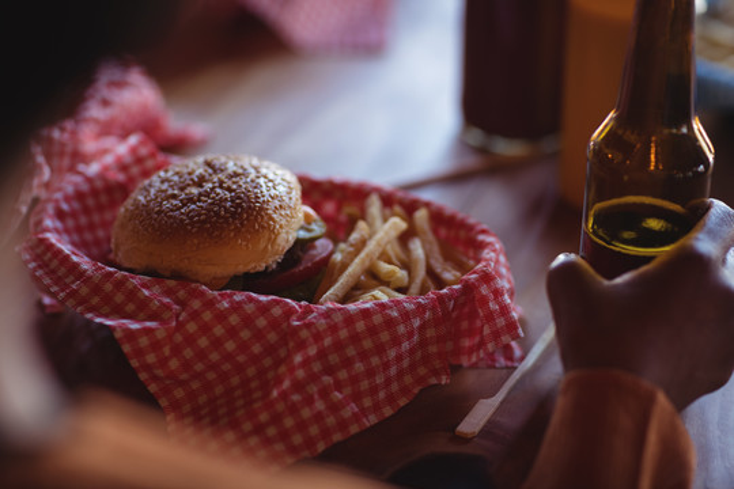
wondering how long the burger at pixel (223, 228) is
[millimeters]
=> roughly 112 millimeters
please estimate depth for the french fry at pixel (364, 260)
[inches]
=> roughly 24.6 inches
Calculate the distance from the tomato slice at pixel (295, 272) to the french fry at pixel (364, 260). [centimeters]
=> roughly 3.7 centimeters
